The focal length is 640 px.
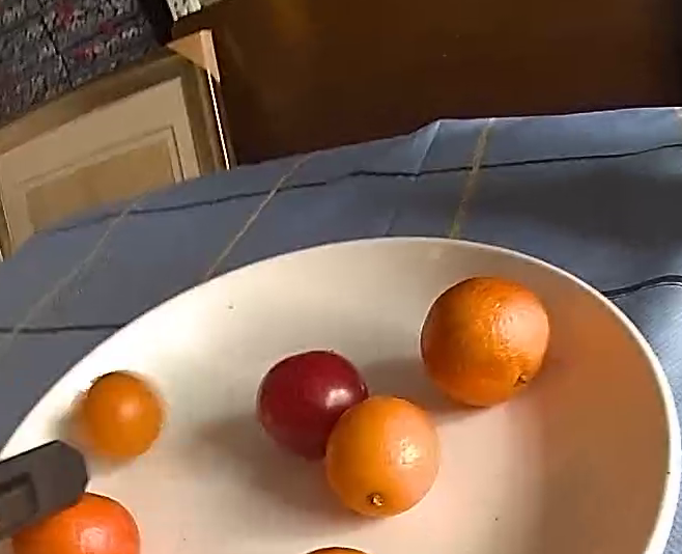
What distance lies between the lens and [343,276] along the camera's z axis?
307 millimetres

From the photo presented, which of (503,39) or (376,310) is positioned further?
(503,39)

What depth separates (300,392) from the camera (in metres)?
0.215

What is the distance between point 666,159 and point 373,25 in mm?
746

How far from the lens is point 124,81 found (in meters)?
1.138

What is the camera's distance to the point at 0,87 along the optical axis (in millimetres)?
1346

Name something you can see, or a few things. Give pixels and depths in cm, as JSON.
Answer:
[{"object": "smaller orange", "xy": [118, 413], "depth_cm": 24.0}, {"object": "bigger orange", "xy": [486, 340], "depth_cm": 20.9}, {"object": "red plum", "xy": [310, 403], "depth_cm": 21.3}, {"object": "white plate", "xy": [603, 473], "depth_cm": 17.3}]

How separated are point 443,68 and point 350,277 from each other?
820 millimetres

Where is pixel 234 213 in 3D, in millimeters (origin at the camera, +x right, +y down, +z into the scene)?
(-80, -51, 486)

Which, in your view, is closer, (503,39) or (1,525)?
(1,525)

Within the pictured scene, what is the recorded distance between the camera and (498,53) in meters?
0.990

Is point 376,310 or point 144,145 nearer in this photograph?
point 376,310

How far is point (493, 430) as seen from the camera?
0.719ft

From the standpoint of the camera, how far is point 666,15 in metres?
0.867

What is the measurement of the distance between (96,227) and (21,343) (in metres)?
0.180

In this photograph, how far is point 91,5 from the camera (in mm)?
1208

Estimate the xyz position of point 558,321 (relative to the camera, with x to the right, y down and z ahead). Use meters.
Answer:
(0.082, 0.014, 0.234)

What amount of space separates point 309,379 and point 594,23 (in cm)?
93.2
